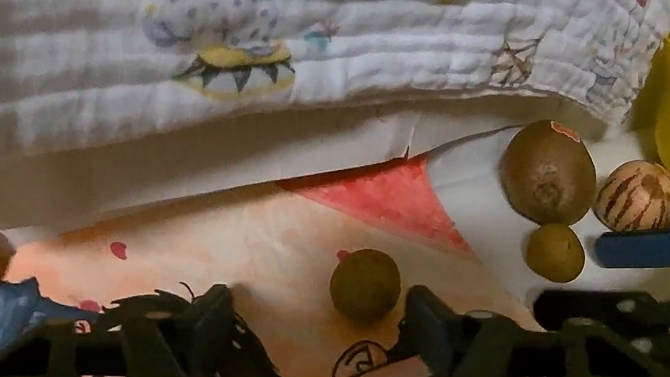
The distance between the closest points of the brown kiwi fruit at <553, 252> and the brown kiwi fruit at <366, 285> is 7.6 cm.
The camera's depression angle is 42 deg.
